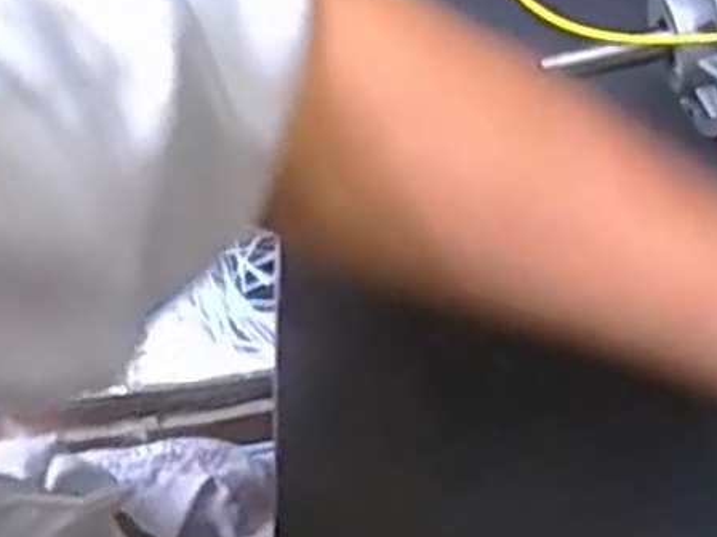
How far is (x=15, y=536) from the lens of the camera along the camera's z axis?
21.6 cm

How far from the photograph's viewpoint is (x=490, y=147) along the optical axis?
28.2 centimetres

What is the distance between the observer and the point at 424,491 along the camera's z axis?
15.83 inches

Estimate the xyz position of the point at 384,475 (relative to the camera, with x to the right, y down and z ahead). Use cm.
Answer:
(1.0, 7.2, 40.7)

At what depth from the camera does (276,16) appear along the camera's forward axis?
0.288 meters

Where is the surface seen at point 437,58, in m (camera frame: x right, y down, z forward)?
(0.019, -0.052, 0.282)

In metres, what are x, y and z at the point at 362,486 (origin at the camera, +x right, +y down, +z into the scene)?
(0.002, 0.076, 0.407)

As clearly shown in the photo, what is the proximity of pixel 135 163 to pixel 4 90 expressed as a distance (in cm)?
2.9

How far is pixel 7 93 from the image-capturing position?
0.218 meters

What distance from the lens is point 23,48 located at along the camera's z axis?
0.751ft

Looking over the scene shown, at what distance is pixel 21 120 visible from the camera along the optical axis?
8.54 inches

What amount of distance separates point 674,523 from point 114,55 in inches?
9.52

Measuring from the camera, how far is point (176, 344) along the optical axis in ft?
3.000

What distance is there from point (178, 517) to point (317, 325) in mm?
117

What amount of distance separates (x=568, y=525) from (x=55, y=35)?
24.0cm

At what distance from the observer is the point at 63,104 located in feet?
0.750

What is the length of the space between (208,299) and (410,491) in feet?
1.836

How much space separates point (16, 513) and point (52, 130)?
2.73 inches
